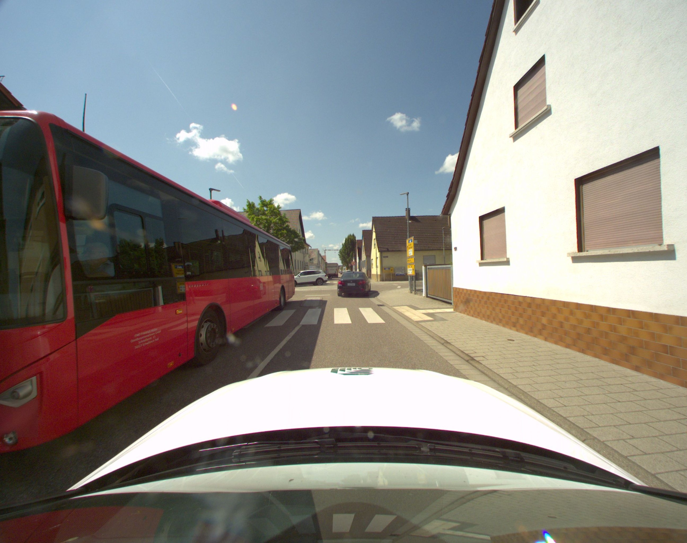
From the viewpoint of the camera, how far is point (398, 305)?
1100 centimetres

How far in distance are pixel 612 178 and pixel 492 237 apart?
116 inches

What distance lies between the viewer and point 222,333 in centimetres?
508

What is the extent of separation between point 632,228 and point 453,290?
265 inches

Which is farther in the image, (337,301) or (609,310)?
(337,301)

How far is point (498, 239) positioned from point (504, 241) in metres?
0.23

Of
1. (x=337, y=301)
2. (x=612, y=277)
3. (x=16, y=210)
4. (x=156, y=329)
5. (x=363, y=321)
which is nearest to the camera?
(x=16, y=210)

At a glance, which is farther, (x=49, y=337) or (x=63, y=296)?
(x=63, y=296)

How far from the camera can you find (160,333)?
10.4ft

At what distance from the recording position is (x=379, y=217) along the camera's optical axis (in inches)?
1437

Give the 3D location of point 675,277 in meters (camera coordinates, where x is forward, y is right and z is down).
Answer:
(3.03, 3.86, 0.09)

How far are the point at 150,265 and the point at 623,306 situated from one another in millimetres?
6249

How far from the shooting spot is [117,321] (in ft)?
8.44

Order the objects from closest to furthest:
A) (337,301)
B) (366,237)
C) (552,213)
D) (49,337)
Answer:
(49,337) → (552,213) → (337,301) → (366,237)

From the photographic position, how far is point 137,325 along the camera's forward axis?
2.83m

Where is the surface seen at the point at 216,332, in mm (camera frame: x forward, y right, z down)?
(4632, -2376, 1107)

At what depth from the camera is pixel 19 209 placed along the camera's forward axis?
215 centimetres

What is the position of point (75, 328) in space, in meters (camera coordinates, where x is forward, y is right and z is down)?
(2.15, -2.29, 0.48)

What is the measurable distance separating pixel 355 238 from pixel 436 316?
5300cm

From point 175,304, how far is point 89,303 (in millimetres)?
1242

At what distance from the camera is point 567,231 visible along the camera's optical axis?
14.5 ft

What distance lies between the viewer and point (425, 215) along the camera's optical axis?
3688 cm

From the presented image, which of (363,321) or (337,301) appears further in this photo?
(337,301)
